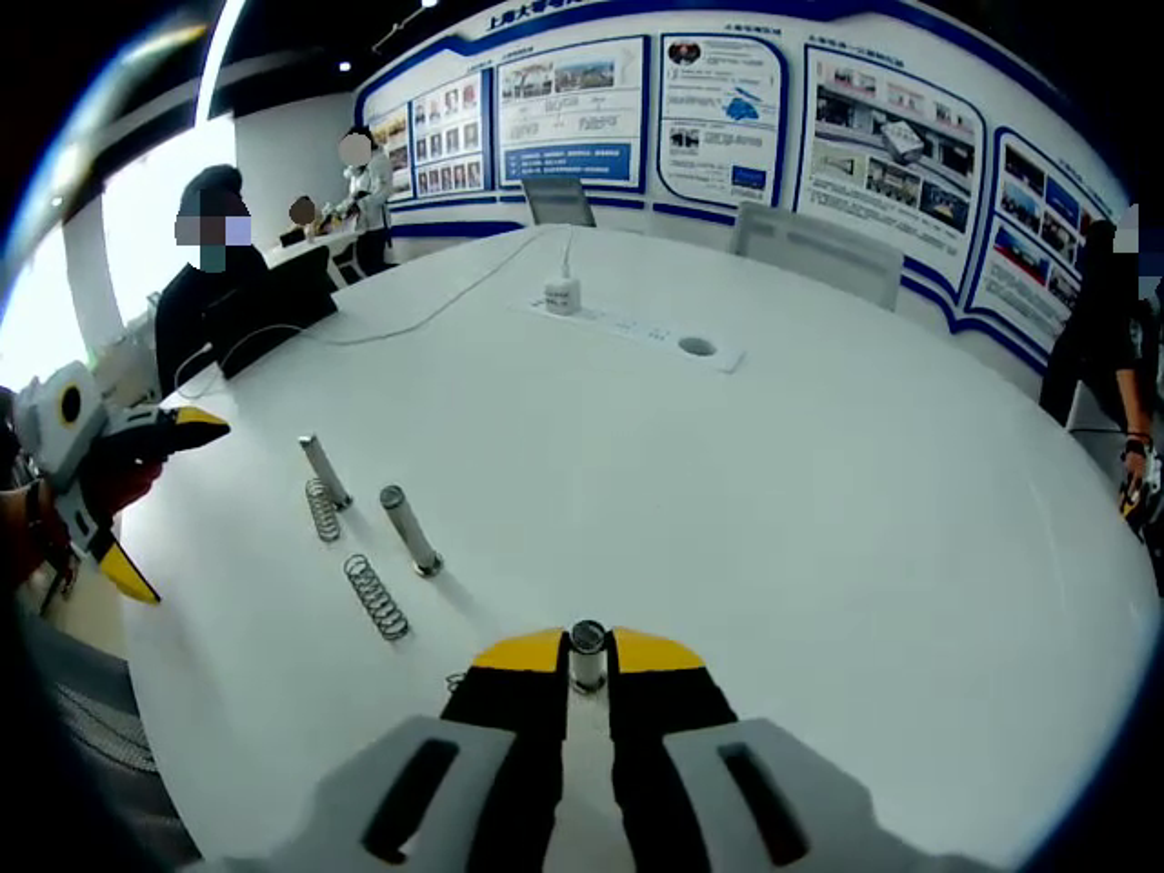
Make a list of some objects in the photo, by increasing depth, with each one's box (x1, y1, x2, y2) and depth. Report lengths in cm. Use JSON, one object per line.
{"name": "metal spring", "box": [344, 553, 409, 642], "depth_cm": 16.4}
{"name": "metal spring", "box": [306, 478, 340, 542], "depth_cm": 20.5}
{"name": "white power strip", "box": [522, 296, 744, 373], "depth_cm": 38.1}
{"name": "white plug", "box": [546, 247, 580, 316], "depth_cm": 40.8}
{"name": "gray office chair", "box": [729, 204, 904, 311], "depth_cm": 64.9}
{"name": "gray office chair", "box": [522, 176, 597, 227], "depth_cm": 159.2}
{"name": "gray office chair", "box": [331, 242, 367, 287], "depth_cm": 168.3}

